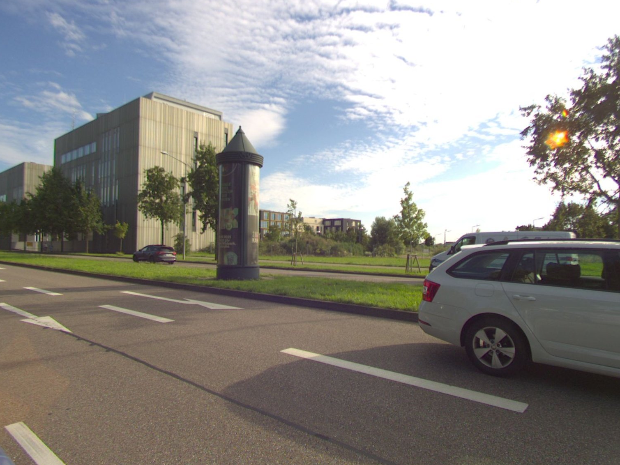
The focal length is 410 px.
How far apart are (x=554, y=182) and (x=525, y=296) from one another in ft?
65.8

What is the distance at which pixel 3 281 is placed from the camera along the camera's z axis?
15.8 m

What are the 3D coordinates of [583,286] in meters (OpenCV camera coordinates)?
(2.64, 0.51, 4.01)

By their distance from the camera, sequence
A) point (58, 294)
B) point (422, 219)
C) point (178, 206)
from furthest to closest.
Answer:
point (178, 206)
point (422, 219)
point (58, 294)

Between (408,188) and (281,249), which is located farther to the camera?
(281,249)

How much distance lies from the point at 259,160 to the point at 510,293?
11.2 meters

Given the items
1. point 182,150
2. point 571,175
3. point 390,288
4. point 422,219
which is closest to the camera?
point 390,288

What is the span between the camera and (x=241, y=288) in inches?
434

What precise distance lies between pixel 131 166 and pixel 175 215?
2714 cm

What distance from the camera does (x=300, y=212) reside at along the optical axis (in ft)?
98.9

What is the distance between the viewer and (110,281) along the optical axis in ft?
51.9

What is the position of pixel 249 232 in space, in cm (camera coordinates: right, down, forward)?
(-211, 0, 1409)

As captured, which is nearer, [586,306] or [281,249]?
[586,306]

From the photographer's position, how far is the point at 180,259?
3054 centimetres

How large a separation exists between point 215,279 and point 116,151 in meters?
61.6

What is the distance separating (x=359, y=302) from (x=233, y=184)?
7.34 metres

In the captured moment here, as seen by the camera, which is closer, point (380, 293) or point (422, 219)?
point (380, 293)

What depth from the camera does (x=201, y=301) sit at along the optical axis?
33.2ft

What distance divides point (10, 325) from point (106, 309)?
200cm

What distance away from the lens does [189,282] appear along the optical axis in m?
13.0

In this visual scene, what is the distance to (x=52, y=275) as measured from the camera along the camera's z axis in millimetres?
18603

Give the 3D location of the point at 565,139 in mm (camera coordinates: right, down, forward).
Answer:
(11258, -3978, 18250)

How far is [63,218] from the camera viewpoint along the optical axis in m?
58.5
